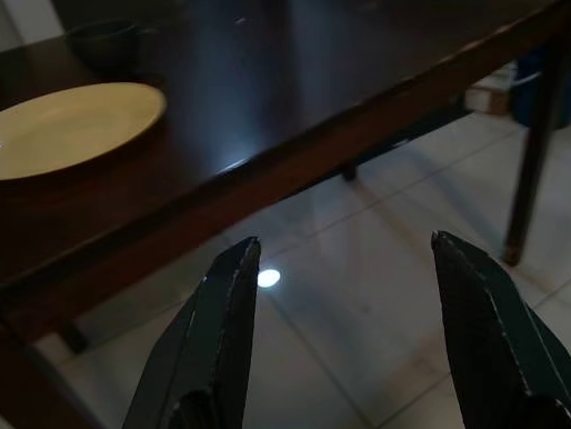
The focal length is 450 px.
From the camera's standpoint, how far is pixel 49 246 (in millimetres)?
338

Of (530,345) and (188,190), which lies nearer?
(530,345)

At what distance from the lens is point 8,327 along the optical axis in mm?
325

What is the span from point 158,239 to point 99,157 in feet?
0.381

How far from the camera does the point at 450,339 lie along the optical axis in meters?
0.097

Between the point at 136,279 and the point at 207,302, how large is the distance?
0.310 m

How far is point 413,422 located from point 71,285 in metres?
0.725

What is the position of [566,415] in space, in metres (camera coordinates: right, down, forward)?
(0.039, 0.028, 0.063)

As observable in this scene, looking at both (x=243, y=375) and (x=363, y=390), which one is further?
(x=363, y=390)

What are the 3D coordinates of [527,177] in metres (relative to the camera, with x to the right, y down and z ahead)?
(0.536, -0.082, 0.972)

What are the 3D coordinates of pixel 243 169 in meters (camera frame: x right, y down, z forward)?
(-0.036, -0.039, 0.394)

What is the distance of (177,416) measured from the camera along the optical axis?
2.77 inches

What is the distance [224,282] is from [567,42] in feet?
2.903

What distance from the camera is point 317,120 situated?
0.436m

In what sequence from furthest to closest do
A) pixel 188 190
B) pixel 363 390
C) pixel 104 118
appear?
pixel 363 390, pixel 104 118, pixel 188 190

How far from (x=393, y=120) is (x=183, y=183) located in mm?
243

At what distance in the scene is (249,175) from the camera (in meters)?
0.400

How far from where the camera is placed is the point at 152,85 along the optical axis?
0.563 meters

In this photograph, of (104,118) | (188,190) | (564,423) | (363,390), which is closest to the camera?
(564,423)

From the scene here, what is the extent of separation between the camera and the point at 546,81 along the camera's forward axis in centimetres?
81.5

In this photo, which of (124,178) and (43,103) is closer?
(124,178)

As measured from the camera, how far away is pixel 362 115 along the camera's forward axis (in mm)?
458

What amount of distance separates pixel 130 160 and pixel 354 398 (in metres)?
0.693
